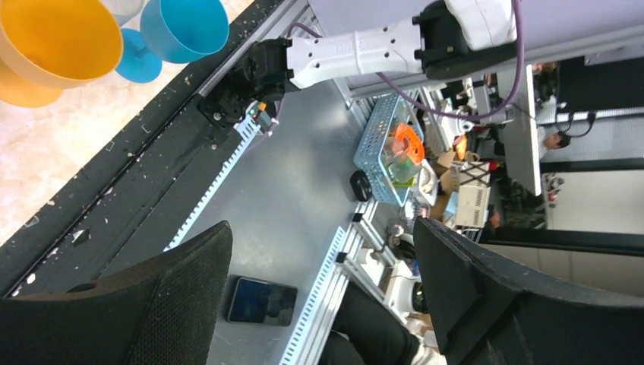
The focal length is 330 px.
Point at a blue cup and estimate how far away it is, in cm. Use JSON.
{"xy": [184, 24], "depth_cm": 40.2}
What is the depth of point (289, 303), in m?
0.678
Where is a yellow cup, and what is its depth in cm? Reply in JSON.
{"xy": [61, 39], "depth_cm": 30.2}
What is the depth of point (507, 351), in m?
0.074
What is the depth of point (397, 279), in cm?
107.8
